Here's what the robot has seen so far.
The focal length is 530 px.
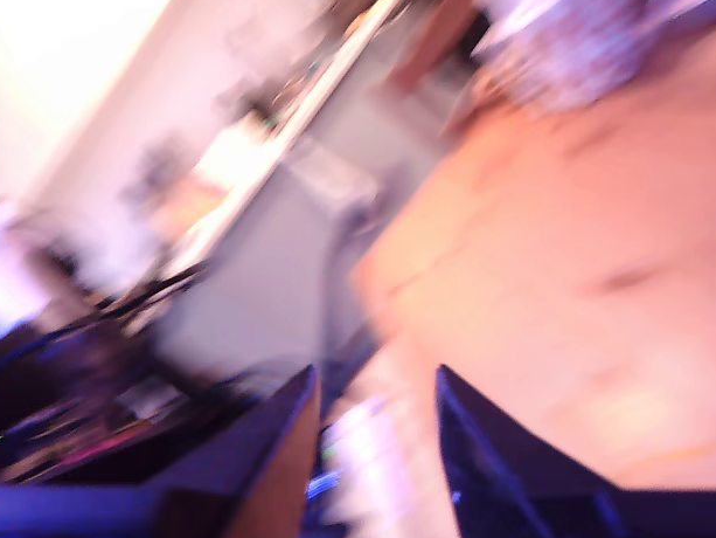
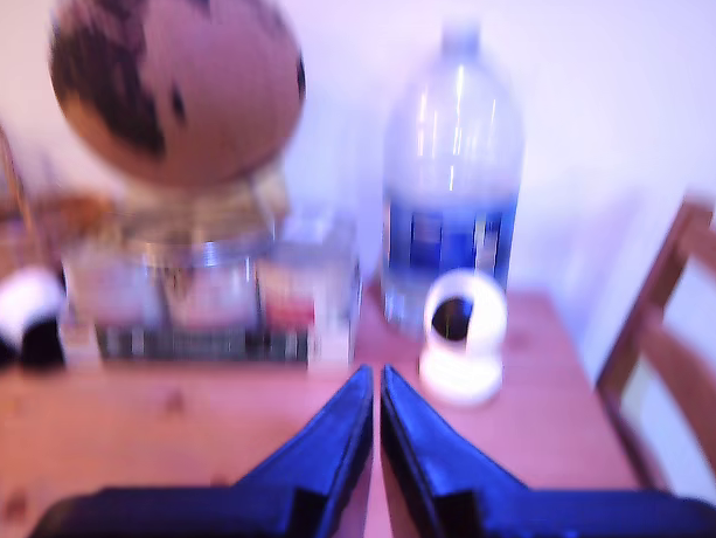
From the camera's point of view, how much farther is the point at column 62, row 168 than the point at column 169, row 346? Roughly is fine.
198 mm.

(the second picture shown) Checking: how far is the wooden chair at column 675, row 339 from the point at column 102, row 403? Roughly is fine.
599 mm.

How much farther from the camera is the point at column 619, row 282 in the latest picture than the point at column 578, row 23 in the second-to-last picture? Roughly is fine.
156 mm.

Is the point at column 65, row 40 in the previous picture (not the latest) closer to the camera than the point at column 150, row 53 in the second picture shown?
No.

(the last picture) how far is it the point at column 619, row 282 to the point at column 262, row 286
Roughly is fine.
487 mm.

